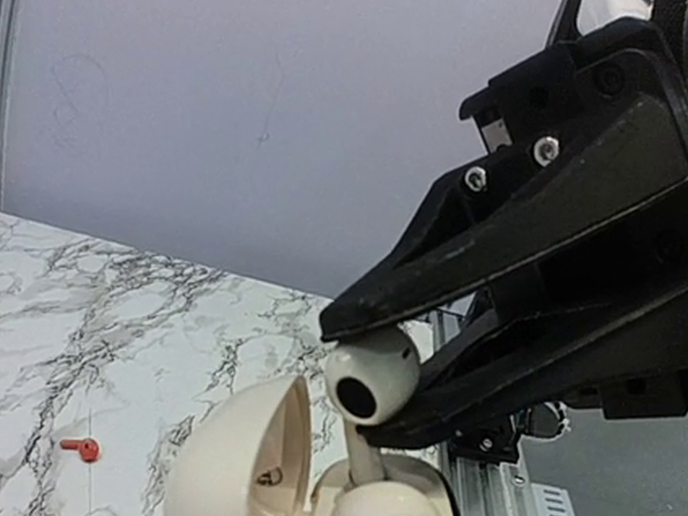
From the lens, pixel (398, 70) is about 26.1 in away.
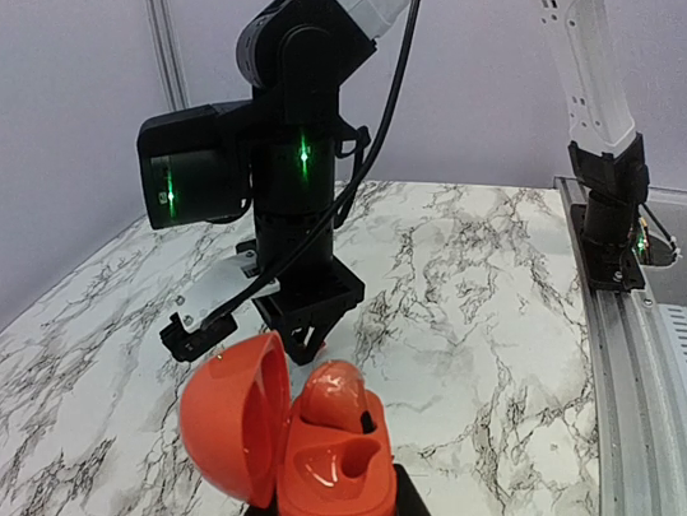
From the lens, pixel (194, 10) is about 28.0 in away.
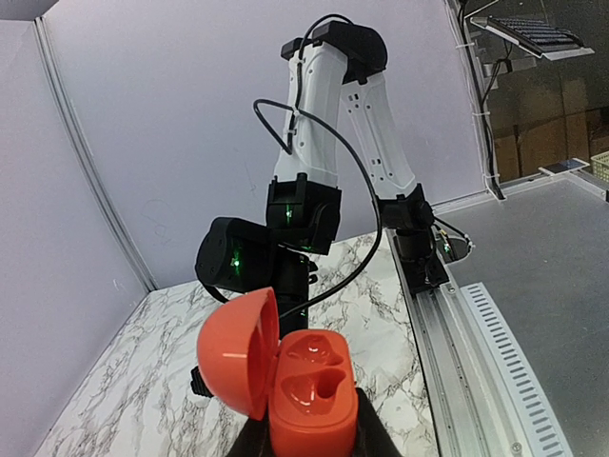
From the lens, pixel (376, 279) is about 22.2 in away.
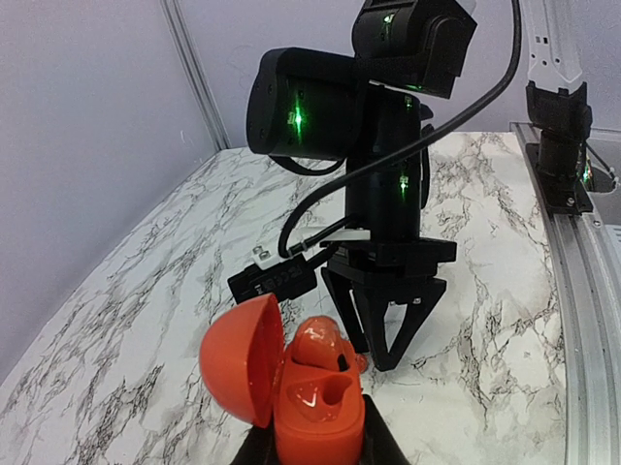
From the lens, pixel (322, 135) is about 7.3 in away.
